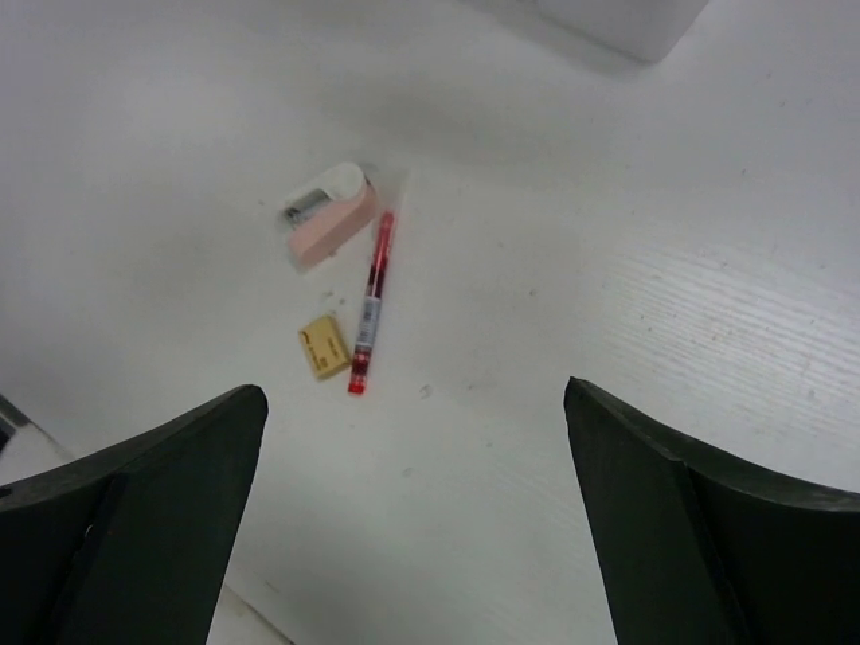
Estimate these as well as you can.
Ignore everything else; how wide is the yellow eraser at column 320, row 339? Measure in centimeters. Close to 2.3 centimeters.
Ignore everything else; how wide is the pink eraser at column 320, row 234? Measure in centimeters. Close to 3.9 centimeters.
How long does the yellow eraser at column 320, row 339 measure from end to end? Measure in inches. I'd guess 1.3 inches.
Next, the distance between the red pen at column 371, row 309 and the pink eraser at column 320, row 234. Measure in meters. It's about 0.055 meters.
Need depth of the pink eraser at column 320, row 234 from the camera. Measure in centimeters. Its depth is about 32.0 centimeters.
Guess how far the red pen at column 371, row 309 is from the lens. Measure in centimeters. Approximately 31.9 centimeters.
